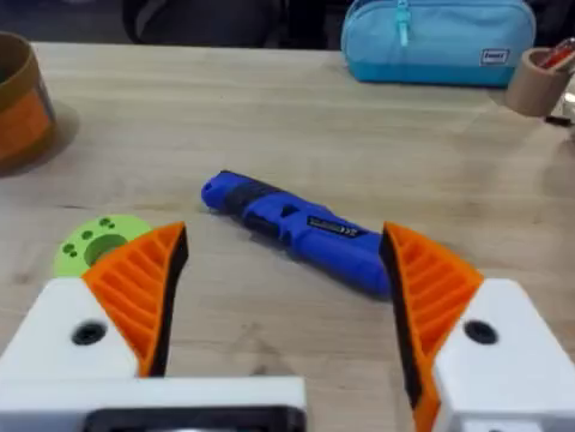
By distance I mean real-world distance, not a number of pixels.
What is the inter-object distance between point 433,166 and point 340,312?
20.4cm

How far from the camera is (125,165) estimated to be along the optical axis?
463 mm

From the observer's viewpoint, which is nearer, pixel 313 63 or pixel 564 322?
pixel 564 322

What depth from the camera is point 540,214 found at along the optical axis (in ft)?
1.505

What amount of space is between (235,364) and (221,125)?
0.830 ft

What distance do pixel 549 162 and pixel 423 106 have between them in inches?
5.66

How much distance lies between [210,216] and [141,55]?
8.60 inches

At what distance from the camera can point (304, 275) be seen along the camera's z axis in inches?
14.74

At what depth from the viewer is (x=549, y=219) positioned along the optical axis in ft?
1.497

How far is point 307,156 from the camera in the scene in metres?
0.469

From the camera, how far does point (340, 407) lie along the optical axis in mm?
327

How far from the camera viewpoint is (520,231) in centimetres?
45.3

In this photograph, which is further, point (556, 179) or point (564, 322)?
point (556, 179)

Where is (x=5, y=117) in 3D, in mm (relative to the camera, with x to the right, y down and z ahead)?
(-248, -87, 375)

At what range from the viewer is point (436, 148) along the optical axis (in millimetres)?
473

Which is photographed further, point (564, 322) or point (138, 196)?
point (138, 196)

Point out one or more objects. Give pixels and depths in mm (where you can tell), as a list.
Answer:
- blue pouch (436, 43): 463 mm
- screwdriver (297, 228)

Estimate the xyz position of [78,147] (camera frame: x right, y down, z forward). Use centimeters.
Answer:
(-22.6, -7.5, 46.6)
